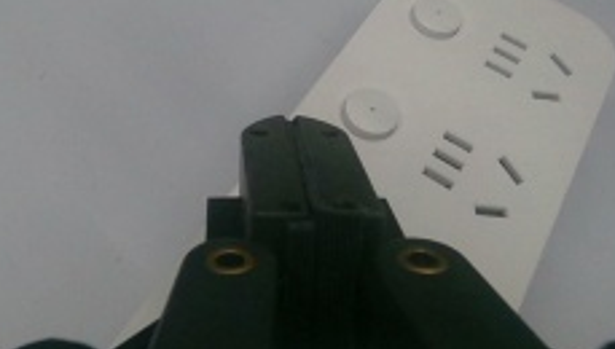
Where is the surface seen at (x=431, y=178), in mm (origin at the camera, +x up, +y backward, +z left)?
(-1, -150, -30)

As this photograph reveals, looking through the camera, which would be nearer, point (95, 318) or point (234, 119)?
point (95, 318)

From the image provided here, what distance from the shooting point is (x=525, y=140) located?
0.161m

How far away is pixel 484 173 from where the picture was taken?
6.05 inches

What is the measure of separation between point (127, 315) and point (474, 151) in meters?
0.099

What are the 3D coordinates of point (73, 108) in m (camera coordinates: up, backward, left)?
(0.020, -0.175, 0.073)

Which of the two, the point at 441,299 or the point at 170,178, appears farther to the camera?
the point at 170,178

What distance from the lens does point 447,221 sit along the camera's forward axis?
5.72 inches

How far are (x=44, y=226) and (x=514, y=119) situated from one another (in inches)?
5.17

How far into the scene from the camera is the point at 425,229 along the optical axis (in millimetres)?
143

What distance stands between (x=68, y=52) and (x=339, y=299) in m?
0.146

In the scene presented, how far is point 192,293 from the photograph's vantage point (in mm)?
64

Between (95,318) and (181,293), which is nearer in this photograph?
(181,293)

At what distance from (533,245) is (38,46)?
0.516 ft

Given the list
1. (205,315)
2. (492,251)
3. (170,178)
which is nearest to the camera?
(205,315)

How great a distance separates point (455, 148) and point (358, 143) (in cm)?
2.5

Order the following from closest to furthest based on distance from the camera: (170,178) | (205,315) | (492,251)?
(205,315), (492,251), (170,178)

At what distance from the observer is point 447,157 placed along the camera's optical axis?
0.154 meters

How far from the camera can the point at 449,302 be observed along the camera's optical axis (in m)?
0.066

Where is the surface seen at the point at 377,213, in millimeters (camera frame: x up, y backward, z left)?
(-5, -78, -9)

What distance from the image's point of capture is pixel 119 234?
6.27 inches

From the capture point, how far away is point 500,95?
16.7 centimetres

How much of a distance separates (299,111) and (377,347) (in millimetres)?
88
